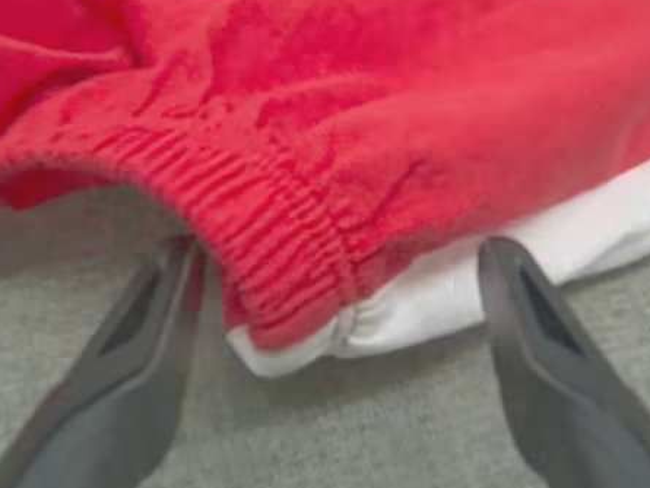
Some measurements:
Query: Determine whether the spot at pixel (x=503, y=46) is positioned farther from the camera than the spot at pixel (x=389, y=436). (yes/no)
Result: Yes.
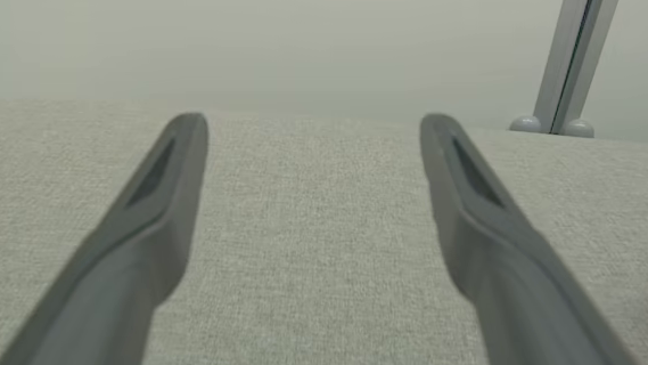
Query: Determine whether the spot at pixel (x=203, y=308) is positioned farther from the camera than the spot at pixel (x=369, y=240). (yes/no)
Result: No.
